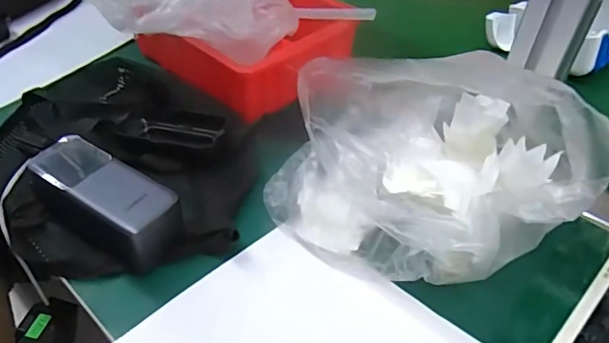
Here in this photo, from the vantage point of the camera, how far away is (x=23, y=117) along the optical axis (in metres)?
0.470

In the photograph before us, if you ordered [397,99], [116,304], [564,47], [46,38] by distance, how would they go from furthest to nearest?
[46,38], [397,99], [564,47], [116,304]

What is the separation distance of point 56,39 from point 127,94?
0.880 ft

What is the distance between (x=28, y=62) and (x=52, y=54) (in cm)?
3.6

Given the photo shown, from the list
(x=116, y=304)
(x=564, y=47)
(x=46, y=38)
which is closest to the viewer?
(x=116, y=304)

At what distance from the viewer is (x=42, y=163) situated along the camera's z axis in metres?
0.376

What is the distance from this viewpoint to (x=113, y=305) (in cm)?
34.8

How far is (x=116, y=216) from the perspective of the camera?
0.349 meters

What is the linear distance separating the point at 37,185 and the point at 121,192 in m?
0.106

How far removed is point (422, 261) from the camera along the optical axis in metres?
0.356

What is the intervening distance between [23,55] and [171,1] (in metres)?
0.326

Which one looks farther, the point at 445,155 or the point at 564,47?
the point at 445,155

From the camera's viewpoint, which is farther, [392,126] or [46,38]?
[46,38]

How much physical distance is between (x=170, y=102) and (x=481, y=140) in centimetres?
29.2

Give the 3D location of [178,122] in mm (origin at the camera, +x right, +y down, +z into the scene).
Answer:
(-129, -50, 487)

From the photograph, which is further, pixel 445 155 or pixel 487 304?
pixel 445 155

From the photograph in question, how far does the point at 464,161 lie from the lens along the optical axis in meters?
0.422

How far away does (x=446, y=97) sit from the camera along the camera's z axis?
435mm

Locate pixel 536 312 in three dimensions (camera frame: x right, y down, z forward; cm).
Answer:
(16.5, 10.2, 36.4)

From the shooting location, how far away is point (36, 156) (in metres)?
0.384

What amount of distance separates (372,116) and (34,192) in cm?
29.8

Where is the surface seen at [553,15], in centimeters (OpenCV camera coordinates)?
(17.9, -11.3, 37.8)

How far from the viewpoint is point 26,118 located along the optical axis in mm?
472
